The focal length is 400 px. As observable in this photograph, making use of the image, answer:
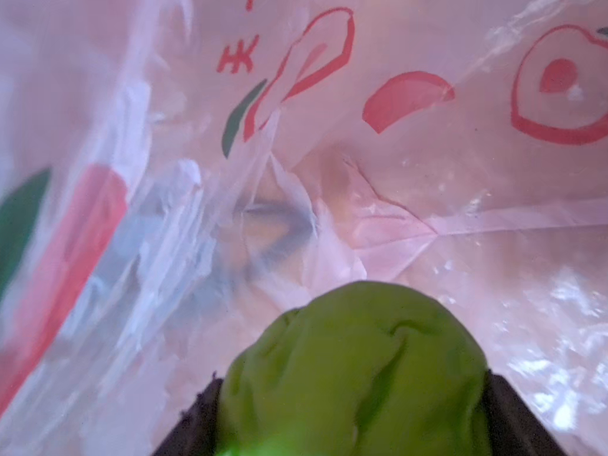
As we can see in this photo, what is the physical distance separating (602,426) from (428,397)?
0.393 feet

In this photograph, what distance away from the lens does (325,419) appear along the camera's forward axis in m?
0.072

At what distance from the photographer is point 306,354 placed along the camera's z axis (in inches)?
3.18

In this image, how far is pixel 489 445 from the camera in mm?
79

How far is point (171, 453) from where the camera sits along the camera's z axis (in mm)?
81

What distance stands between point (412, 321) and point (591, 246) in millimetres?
106

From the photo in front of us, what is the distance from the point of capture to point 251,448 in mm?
75

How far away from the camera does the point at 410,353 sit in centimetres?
8.0

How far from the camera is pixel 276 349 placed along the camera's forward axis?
0.281 feet

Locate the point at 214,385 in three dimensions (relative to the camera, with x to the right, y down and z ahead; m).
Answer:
(-0.019, 0.032, 0.099)

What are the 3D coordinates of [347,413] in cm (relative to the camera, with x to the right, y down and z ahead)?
(0.8, 3.0, 7.3)

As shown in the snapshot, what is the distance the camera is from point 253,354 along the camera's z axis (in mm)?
89

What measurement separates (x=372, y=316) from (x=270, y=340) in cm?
2.2

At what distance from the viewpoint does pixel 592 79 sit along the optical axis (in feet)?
0.437

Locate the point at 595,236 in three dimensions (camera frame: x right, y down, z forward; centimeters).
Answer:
(11.3, 0.3, 14.0)
